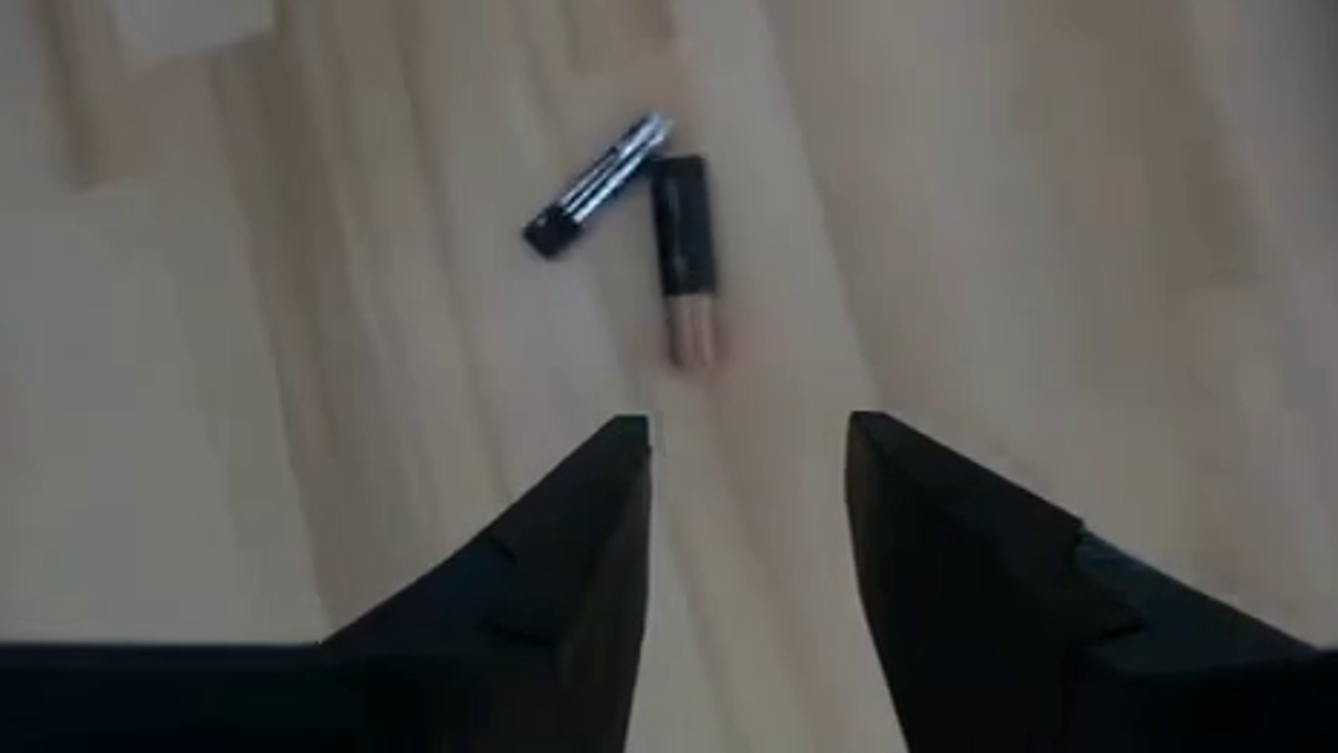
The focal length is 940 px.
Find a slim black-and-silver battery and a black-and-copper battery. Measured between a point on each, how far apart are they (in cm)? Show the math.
Slim black-and-silver battery: pixel (555, 228), depth ≈ 21.5 cm
Black-and-copper battery: pixel (681, 179), depth ≈ 20.9 cm
Offset in the image plane ≈ 3.1 cm
Depth offset = 21.5 - 20.9 = 0.6 cm
Total distance = √(offset in the image plane² + depth offset²) = √(3.1² + 0.6²) = 3.2 cm
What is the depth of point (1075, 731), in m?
0.059
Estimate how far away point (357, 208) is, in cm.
22.3
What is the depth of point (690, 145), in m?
0.215
